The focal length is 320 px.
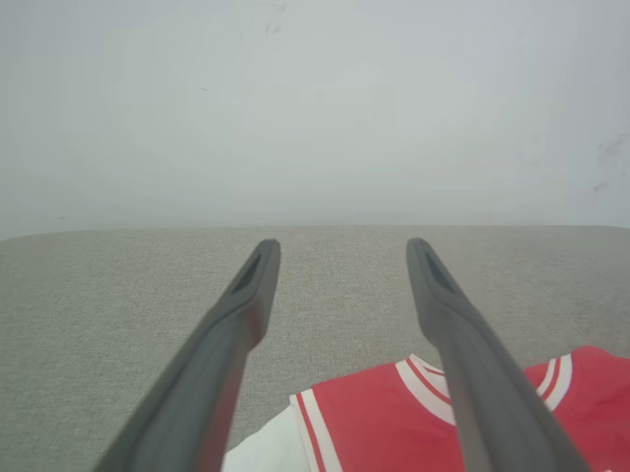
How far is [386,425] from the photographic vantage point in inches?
8.27

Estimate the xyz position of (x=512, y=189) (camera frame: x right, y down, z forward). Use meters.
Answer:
(0.429, -0.103, 0.650)

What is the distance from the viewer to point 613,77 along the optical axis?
54.1 centimetres

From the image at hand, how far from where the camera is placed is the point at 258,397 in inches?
9.42

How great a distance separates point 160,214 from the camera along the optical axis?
24.16 inches

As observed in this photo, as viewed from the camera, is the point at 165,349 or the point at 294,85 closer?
the point at 165,349

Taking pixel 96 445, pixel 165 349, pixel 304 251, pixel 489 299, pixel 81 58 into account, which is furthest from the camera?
pixel 81 58

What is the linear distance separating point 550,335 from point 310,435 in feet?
0.800

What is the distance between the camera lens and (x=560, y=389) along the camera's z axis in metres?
0.206

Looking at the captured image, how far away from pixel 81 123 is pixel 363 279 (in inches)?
19.90

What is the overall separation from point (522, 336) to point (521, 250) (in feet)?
0.620

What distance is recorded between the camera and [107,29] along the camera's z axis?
0.467m

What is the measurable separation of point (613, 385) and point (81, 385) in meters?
0.376

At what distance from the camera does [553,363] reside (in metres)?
0.229

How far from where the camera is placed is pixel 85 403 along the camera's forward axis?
23.7 cm

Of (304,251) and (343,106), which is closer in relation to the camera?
(304,251)

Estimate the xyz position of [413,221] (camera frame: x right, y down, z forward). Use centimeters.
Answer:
(20.8, -3.1, 66.8)

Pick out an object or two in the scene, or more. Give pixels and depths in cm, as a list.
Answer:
- garment [602, 409]: 18.6 cm
